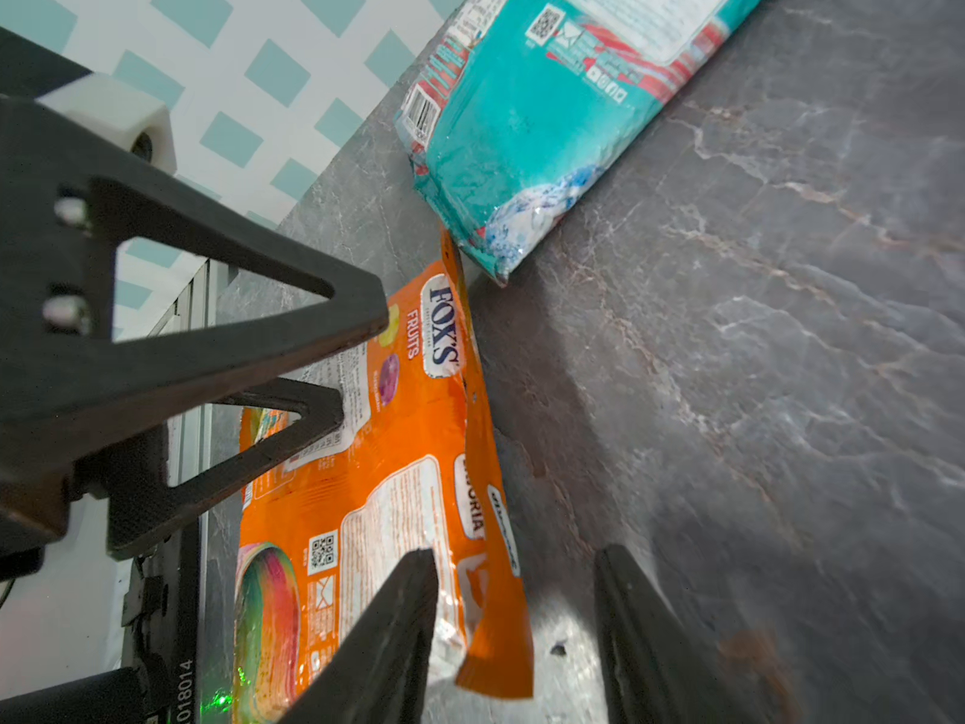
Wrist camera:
Is the orange bag at 397,486 less than 80 millimeters from where the fingers end? Return JSON.
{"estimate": true}
